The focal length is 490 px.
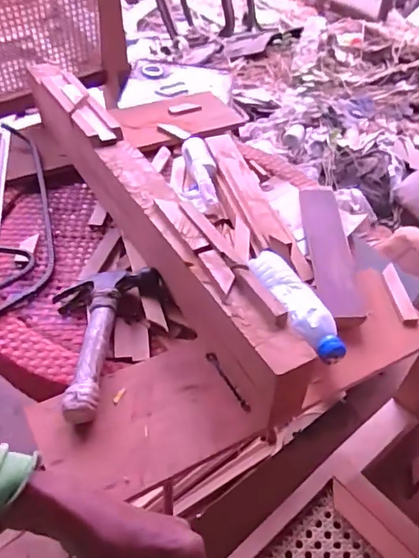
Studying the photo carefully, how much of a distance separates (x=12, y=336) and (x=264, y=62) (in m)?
2.140

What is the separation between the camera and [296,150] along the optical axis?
6.311 feet

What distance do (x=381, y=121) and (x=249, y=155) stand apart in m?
1.379

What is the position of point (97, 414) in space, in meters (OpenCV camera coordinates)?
(-0.122, 0.150, 0.534)

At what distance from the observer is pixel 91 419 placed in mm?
519

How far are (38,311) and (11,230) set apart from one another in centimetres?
19.5

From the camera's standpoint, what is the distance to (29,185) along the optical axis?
850 millimetres

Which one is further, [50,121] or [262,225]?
[50,121]

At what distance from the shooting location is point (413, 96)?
2194 mm

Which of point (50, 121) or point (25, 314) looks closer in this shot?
point (25, 314)

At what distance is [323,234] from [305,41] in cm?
196.6

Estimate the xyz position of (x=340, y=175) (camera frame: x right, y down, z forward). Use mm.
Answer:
(499, -381, 1890)

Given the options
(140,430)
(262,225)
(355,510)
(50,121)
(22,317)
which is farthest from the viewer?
(50,121)

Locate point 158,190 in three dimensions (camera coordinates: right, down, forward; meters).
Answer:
(-0.065, -0.112, 0.673)

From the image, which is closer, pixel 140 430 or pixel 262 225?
pixel 140 430

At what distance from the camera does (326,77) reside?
229.8 centimetres

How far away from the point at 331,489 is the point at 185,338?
260 mm

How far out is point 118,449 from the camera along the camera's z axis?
19.94 inches

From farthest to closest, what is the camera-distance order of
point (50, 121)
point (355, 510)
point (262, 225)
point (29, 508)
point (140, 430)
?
1. point (50, 121)
2. point (262, 225)
3. point (140, 430)
4. point (355, 510)
5. point (29, 508)

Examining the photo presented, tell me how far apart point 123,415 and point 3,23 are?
854mm

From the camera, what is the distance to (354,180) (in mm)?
1873

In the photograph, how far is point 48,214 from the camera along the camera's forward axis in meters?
0.840

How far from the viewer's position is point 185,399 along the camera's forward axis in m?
0.554
